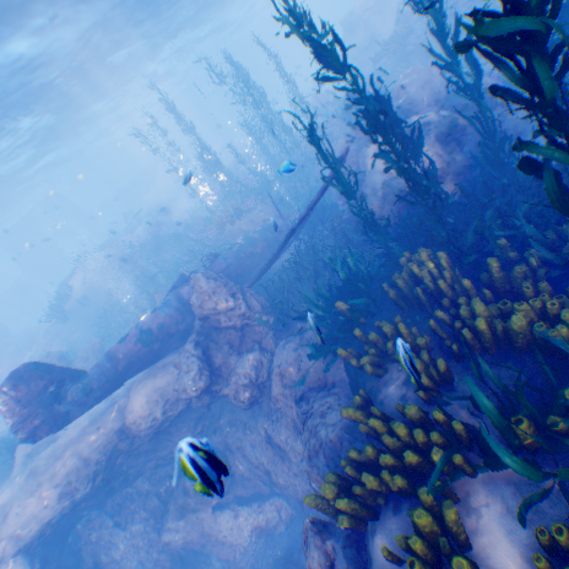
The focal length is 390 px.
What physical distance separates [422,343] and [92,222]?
5166cm

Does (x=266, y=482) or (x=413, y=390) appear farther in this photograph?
(x=266, y=482)

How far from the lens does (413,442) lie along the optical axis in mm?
4702

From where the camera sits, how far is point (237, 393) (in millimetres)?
10148

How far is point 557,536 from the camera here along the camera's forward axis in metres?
3.38

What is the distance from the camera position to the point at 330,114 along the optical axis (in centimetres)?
3007

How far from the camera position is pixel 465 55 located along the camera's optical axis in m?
7.01

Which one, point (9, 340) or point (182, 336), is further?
point (9, 340)

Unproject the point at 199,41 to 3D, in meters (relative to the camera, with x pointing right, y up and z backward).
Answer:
(-9.20, 26.24, -39.94)

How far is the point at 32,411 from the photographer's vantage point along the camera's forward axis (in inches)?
388

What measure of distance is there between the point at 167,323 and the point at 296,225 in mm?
5156

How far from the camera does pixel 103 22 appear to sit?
19.9m

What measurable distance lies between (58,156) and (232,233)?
33.3 m

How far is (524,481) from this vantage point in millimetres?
4153

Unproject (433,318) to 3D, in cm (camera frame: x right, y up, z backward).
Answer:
(241, -52, -652)

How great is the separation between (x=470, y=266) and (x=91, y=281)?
24.9 m

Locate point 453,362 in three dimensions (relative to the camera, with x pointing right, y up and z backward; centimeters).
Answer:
(229, -103, -552)

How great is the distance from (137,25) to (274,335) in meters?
23.8

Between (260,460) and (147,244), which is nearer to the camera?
(260,460)

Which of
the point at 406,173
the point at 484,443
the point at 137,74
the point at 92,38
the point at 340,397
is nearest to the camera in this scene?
the point at 484,443

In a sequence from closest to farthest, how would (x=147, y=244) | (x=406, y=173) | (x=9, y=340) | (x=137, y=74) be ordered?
(x=406, y=173) → (x=147, y=244) → (x=9, y=340) → (x=137, y=74)

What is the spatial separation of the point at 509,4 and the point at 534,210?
3.96m

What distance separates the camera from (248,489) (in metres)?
12.6
